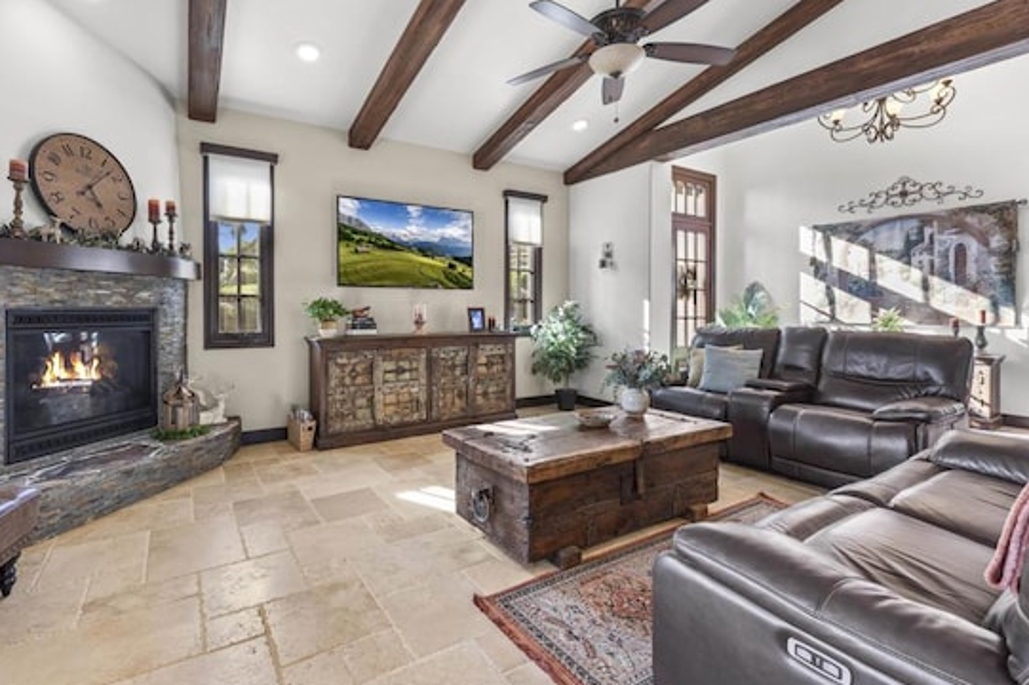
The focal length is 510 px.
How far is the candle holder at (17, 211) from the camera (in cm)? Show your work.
Edge pixels: (18, 179), (18, 237)
True span ≈ 32.0 cm
Span in pixels = 237 - 179 = 58 px
Distance from the camera = focal length * true span / span in pixels = 510 * 32.0 / 58 = 281.4 cm
